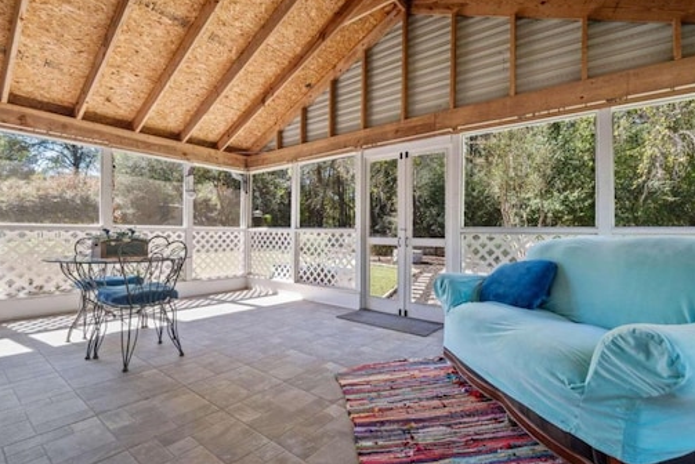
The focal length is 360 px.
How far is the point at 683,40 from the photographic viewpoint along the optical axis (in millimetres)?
2770

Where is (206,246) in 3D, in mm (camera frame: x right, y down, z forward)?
(-2398, 244, 6322)

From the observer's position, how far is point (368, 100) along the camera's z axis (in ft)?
16.5

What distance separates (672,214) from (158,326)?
17.7ft

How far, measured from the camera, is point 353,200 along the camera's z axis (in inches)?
204

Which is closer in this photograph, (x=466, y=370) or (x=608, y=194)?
(x=466, y=370)

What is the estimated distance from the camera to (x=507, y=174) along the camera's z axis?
450 cm

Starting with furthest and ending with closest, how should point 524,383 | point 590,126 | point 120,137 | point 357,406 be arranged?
1. point 120,137
2. point 590,126
3. point 357,406
4. point 524,383

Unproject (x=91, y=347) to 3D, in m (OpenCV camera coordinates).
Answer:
(-2.26, 1.02, 3.34)

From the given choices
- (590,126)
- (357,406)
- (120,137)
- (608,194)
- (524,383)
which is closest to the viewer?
(524,383)

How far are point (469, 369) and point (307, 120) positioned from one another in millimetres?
4671

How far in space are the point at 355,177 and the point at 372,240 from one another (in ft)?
3.14

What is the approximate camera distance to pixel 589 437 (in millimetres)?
1307

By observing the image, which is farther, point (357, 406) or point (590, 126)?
point (590, 126)

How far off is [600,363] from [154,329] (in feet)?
13.4

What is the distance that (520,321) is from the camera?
192 centimetres

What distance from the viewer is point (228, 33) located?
4255 millimetres

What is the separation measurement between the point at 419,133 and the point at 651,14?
236cm

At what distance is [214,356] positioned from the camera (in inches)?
121

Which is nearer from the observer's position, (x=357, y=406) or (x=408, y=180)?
(x=357, y=406)

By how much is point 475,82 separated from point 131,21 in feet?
12.3

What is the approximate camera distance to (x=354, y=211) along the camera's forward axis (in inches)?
203

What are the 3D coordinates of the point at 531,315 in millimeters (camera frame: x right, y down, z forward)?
(1100, 496, 2047)
